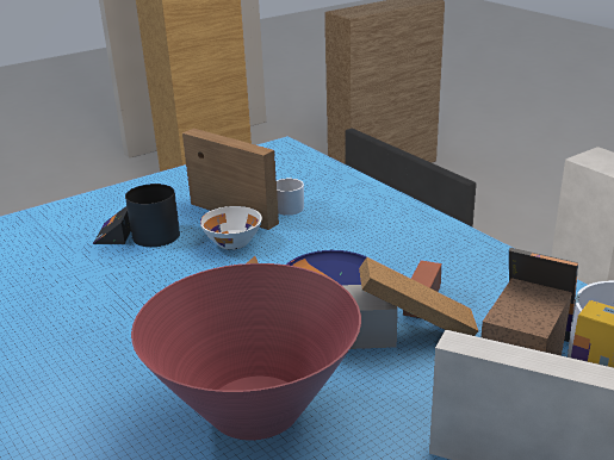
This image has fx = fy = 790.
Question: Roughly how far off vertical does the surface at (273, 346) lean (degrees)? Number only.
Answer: 31

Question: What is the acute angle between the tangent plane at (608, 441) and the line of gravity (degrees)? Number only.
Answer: 0

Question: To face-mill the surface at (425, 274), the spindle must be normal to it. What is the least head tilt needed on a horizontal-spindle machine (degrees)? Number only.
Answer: 90

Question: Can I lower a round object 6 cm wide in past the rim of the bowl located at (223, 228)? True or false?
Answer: True.

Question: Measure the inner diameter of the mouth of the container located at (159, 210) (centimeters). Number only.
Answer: 7

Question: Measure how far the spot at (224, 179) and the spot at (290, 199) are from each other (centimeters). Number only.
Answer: 10

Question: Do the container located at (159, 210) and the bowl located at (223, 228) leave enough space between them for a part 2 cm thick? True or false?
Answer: True.

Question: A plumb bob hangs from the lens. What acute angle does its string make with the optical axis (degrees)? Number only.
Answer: 63

